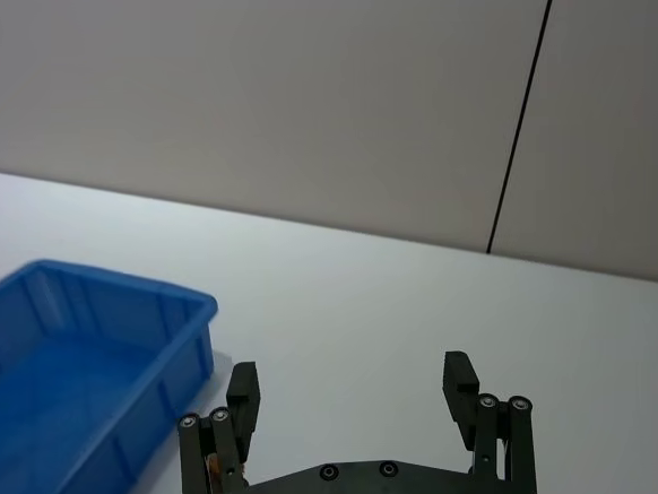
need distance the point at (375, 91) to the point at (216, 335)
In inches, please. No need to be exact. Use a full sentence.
A string stretched from the point at (375, 91) to the point at (216, 335) would measure 12 inches.
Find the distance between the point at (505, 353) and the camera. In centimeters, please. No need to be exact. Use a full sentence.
Seen from the camera, the point at (505, 353) lies at a depth of 40 centimeters.
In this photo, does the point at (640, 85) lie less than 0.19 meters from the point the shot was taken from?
no
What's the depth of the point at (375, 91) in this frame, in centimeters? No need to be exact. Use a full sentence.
From the lens, the point at (375, 91) is about 49 centimeters away.
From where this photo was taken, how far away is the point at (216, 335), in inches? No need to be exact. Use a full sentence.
Seen from the camera, the point at (216, 335) lies at a depth of 16 inches.
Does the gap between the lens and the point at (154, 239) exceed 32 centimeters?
yes
